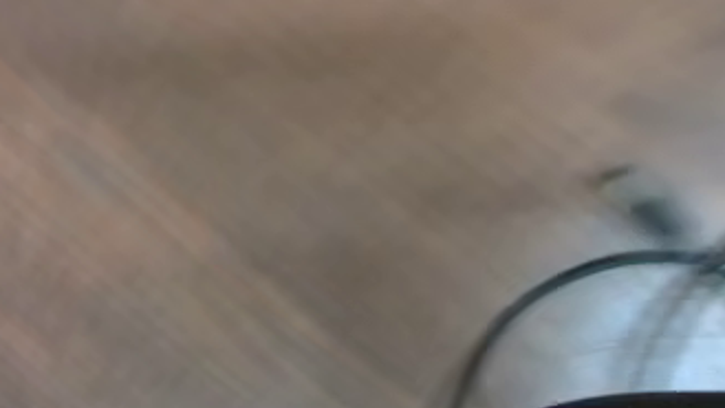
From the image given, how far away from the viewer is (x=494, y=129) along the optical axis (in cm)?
23.9

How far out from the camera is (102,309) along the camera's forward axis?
258 mm

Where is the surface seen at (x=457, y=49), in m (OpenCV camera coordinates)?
(0.033, -0.052, 0.244)

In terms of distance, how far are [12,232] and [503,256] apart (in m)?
0.17

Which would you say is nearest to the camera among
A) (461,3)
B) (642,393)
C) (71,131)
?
(642,393)

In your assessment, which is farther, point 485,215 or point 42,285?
point 42,285

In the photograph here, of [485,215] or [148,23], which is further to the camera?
[148,23]

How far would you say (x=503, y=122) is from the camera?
239 millimetres

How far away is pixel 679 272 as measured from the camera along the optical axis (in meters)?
0.22

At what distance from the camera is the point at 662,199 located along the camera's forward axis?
0.744ft

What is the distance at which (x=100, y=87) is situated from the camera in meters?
0.27

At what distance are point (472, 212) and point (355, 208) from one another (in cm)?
3.9

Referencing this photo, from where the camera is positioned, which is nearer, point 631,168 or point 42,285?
point 631,168

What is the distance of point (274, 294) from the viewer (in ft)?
0.81

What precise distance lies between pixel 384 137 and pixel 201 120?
63mm

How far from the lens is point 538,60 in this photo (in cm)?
23.8

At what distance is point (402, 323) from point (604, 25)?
4.78 inches

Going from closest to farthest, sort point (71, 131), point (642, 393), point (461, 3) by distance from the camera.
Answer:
point (642, 393), point (461, 3), point (71, 131)

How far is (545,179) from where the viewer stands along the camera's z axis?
0.23 m

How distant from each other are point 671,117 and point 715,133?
16 mm

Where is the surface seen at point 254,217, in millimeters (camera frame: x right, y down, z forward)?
(-35, 5, 252)

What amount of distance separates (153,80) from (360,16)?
0.07m

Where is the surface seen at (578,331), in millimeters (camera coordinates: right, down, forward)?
(71, 42, 228)
